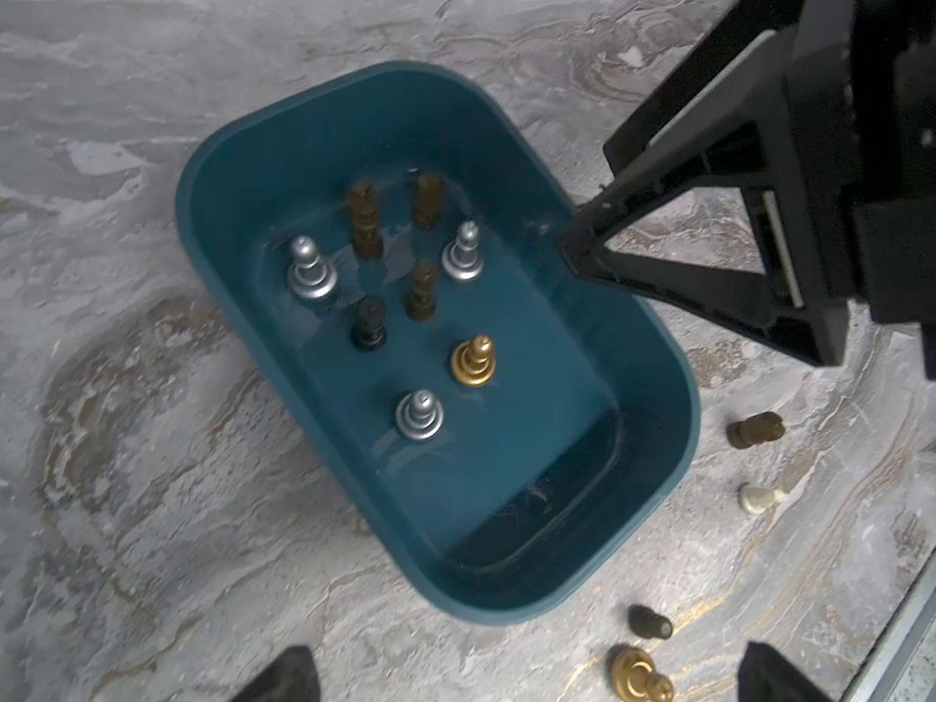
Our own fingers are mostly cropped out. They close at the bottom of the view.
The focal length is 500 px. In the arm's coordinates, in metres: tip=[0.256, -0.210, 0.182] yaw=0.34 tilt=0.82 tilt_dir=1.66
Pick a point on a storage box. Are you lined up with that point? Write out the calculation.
Storage box: at (679, 404)
Where the gripper would land if lowered vertically: (465, 622)
Gap right in the picture: about 0.105 m
Gap up in the picture: about 0.091 m
Picture right, in the arm's axes = (cos(yaw), sin(yaw)) = (cos(0.34), sin(0.34)) = (0.943, 0.333)
Picture up, in the arm's axes = (-sin(yaw), cos(yaw)) = (-0.333, 0.943)
Move = gap right * picture right + gap up * picture up = 0.105 * (0.943, 0.333) + 0.091 * (-0.333, 0.943) = (0.069, 0.121) m
New position = tip + move = (0.256, -0.210) + (0.069, 0.121) = (0.325, -0.089) m
Distance to move = sqrt(0.069^2 + 0.121^2) = 0.139 m
Lined up (within 0.02 m)? 0.139 >= 0.02, so no
